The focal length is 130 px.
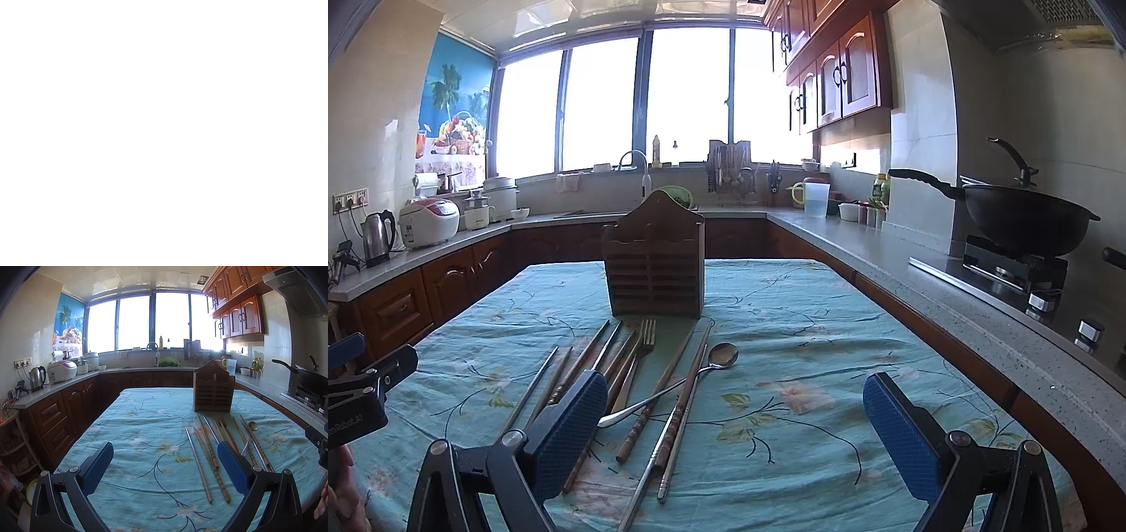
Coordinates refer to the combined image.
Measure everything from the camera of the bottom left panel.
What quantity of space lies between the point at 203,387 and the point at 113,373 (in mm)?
1319

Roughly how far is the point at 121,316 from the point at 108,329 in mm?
338

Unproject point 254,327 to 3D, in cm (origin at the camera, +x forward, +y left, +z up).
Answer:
(79.8, -83.6, 74.2)

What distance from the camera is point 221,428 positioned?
1.090 ft

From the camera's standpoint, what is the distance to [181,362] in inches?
71.32

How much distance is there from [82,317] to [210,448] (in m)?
2.77

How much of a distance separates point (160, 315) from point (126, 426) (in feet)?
7.14

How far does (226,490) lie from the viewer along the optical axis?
6.11 inches

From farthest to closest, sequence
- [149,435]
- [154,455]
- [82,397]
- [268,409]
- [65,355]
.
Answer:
[65,355] > [82,397] > [268,409] > [149,435] > [154,455]

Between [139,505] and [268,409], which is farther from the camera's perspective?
[268,409]

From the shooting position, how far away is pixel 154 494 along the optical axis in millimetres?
160

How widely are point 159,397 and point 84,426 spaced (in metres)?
1.02

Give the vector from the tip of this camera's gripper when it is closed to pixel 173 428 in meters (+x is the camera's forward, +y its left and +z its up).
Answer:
(0.209, -0.019, -0.028)

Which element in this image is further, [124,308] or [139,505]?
[124,308]

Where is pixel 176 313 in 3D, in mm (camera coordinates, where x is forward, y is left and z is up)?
(1767, -182, 1622)

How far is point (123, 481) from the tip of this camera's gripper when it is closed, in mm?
127

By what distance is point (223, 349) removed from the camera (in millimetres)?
1902

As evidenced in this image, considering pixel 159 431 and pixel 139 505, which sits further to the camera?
pixel 159 431

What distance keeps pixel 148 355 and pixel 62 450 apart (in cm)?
172.0

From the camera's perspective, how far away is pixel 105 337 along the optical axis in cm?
187.7

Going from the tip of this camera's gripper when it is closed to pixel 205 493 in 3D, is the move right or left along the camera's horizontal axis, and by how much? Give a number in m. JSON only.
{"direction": "right", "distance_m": 0.062}

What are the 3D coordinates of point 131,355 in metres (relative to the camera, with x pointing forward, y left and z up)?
(1.858, 0.553, 0.810)

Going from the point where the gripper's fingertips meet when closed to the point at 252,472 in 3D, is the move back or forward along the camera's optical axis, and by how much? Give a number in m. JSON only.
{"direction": "back", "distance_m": 0.075}

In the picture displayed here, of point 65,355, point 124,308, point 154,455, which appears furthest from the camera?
point 124,308

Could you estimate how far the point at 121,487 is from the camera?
0.17m

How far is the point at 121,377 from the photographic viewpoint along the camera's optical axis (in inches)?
56.97

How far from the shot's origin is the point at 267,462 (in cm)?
18.6
